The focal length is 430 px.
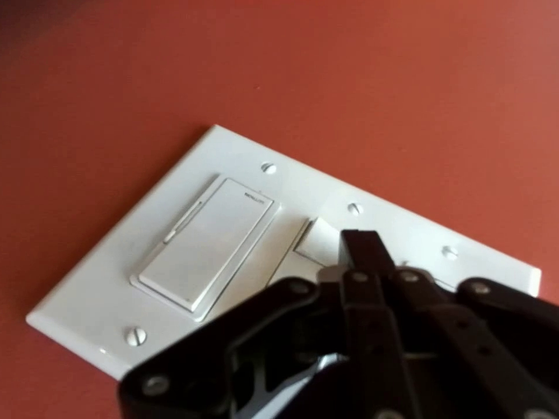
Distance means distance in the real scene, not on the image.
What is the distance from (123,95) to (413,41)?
18.7 cm

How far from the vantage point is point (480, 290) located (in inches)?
4.64

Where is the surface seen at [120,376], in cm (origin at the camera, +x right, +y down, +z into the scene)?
(-5.4, 5.7, 14.6)

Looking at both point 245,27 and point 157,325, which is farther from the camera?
point 245,27

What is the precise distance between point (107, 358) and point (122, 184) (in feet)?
0.27

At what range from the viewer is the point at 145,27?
26.5cm

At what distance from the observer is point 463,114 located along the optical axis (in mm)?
246

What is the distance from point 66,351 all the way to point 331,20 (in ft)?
0.82

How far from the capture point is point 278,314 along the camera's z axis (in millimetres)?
107

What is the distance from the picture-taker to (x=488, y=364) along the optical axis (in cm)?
8.3

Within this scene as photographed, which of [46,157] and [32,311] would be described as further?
[46,157]

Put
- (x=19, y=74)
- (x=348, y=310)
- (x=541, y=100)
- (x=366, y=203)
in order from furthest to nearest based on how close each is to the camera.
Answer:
(x=541, y=100), (x=19, y=74), (x=366, y=203), (x=348, y=310)

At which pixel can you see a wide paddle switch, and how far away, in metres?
[208,242], 0.174 metres

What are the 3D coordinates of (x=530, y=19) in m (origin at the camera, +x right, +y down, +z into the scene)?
(0.183, -0.139, 0.311)

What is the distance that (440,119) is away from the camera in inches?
9.53

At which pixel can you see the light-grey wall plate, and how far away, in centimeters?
(84, 316), 15.3 centimeters

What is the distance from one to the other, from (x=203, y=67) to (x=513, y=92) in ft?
0.62

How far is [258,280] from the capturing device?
170mm

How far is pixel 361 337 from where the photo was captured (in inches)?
3.62
